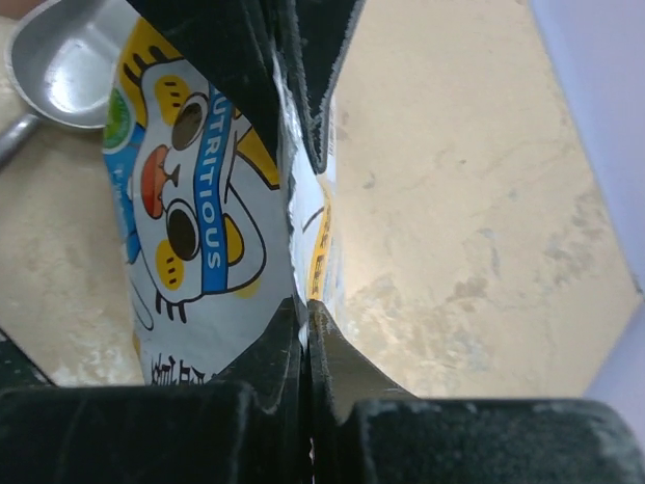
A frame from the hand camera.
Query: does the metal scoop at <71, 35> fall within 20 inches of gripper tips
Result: Yes
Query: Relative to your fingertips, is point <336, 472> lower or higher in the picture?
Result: Lower
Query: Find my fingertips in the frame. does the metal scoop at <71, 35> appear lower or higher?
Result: Higher
